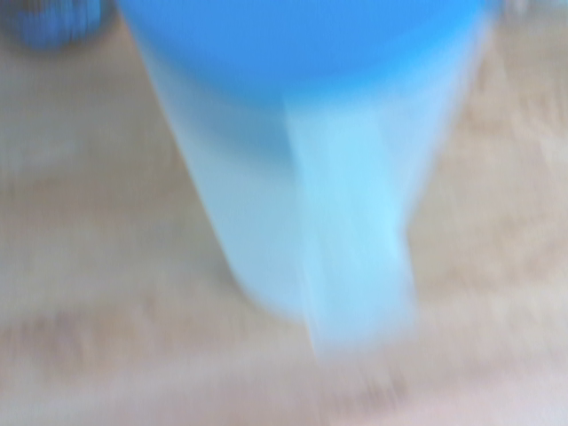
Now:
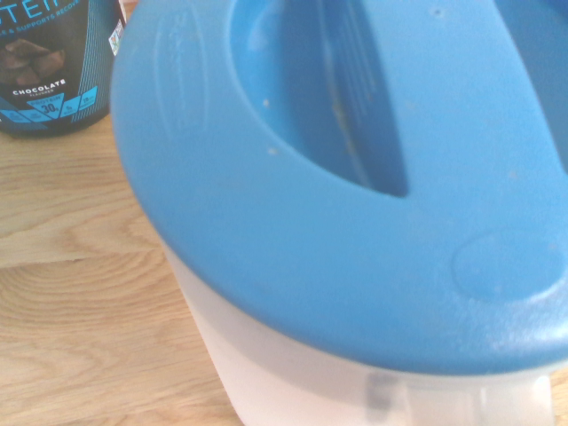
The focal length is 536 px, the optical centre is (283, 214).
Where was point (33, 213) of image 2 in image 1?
[53, 120]
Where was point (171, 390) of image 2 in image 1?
[186, 254]
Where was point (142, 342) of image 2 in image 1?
[158, 219]
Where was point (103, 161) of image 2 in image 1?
[108, 72]
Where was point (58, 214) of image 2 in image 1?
[74, 120]
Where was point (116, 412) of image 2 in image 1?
[143, 273]
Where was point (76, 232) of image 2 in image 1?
[92, 134]
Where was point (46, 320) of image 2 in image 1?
[76, 207]
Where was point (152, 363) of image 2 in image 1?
[168, 235]
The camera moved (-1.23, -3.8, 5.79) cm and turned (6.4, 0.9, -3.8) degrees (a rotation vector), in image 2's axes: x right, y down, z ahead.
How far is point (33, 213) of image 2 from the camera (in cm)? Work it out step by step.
Match in image 1: (53, 120)
Lens distortion: small
Corrected for the turn = (53, 120) rotated by (-6.4, -0.9, 3.8) degrees = (51, 165)
Disparity in y = 165 − 213 = -48 px
Pixels from centre = 165 − 214 = -49 px
Depth = (focal length × move down − pixels from centre × move ahead) / disparity = (536 × (-3.8) − (-49) × 5.79) / (-48) = (-2036.8 − (-283.71)) / (-48) = -1753.09 / (-48) = 36.5 cm
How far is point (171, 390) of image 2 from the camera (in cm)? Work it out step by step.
Match in image 1: (186, 254)
Lens distortion: small
Corrected for the turn = (186, 254) rotated by (-6.4, -0.9, 3.8) degrees = (171, 308)
Disparity in y = 308 − 390 = -82 px
Pixels from centre = 308 − 214 = 94 px
Depth = (focal length × move down − pixels from centre × move ahead) / disparity = (536 × (-3.8) − 94 × 5.79) / (-82) = (-2036.8 − 544.26) / (-82) = -2581.06 / (-82) = 31.5 cm
